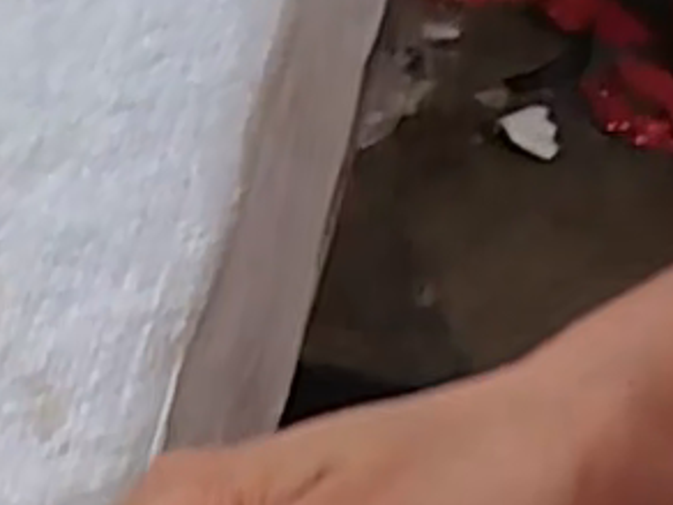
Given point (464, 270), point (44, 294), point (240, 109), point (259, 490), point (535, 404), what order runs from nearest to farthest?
point (259, 490) → point (535, 404) → point (44, 294) → point (240, 109) → point (464, 270)

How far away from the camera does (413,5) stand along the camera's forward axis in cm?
135.0

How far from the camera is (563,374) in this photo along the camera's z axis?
260 mm

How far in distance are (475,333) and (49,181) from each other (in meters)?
0.857

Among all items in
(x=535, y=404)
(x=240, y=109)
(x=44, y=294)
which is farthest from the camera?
(x=240, y=109)

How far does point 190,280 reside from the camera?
1.076 feet

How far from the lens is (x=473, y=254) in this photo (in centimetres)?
123.0

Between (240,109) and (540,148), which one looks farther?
(540,148)

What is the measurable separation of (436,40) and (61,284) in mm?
1080

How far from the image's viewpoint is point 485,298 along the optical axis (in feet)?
3.933

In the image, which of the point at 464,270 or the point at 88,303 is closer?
the point at 88,303

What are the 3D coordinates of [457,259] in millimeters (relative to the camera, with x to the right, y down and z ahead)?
(105, 7, 1227)

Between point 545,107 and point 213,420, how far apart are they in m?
0.996

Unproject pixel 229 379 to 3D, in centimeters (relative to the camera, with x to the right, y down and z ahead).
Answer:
(-2.7, 3.2, 34.4)

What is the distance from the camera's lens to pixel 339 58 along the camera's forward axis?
1.418ft

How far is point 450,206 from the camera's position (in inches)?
49.53

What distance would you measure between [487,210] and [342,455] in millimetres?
1047

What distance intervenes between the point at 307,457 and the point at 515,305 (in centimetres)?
98.4

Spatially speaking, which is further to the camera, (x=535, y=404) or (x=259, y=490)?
(x=535, y=404)

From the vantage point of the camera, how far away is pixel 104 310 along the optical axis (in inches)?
12.68

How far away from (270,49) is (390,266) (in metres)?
0.841

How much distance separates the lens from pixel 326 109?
1.366 ft

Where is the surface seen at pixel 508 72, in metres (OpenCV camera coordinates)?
(0.160, -0.169, 1.331)
